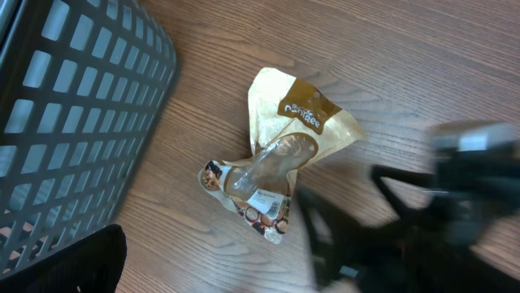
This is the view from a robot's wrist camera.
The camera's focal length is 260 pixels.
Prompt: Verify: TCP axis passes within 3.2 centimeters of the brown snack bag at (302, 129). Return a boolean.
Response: False

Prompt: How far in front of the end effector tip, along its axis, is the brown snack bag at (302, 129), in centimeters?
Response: About 23.2 centimeters

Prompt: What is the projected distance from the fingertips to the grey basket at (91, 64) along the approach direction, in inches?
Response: About 6.9 inches

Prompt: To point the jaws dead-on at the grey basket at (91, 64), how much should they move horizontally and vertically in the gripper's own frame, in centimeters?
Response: Left 15.3 centimeters, up 3.5 centimeters

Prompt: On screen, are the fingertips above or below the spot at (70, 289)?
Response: Above

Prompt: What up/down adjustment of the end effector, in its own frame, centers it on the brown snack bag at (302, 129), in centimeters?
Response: Down 5.1 centimeters

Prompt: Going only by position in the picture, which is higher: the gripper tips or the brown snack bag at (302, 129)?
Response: The brown snack bag at (302, 129)

